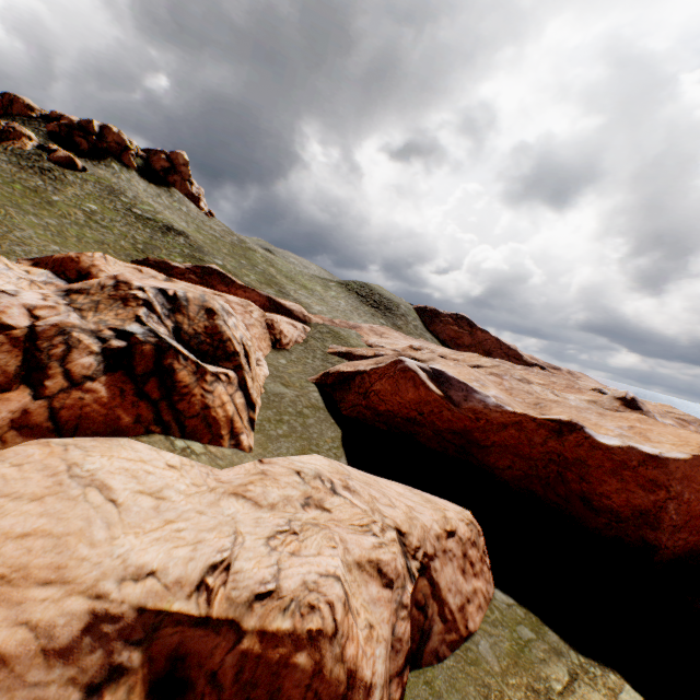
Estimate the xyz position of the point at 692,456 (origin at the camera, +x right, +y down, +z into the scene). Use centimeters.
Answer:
(1967, 612, 2008)

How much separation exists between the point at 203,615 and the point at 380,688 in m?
4.57

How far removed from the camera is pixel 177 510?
1036cm

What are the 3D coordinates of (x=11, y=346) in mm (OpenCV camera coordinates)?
(-11251, -127, 11633)

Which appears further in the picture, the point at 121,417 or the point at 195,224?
the point at 195,224

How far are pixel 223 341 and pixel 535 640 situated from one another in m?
19.5

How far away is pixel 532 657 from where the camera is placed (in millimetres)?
13641

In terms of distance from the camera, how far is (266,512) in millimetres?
11273

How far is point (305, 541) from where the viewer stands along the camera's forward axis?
10023mm

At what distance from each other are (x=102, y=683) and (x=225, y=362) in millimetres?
13139

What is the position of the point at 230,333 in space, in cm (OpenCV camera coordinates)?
(-664, -94, 1941)

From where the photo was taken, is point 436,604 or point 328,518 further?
point 436,604

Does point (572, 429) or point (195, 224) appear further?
point (195, 224)

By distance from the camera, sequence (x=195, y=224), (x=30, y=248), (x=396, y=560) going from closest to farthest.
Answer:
(x=396, y=560) → (x=30, y=248) → (x=195, y=224)

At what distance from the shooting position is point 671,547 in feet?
73.5

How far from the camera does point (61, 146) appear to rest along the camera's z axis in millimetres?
49594

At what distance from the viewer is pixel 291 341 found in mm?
32625

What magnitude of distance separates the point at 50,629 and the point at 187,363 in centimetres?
996

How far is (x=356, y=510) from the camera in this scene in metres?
12.8

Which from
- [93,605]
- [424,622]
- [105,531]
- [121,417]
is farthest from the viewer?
[121,417]

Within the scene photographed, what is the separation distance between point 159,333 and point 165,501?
24.6ft

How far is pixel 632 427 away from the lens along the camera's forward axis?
24.1 meters

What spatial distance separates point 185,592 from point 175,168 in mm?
72820
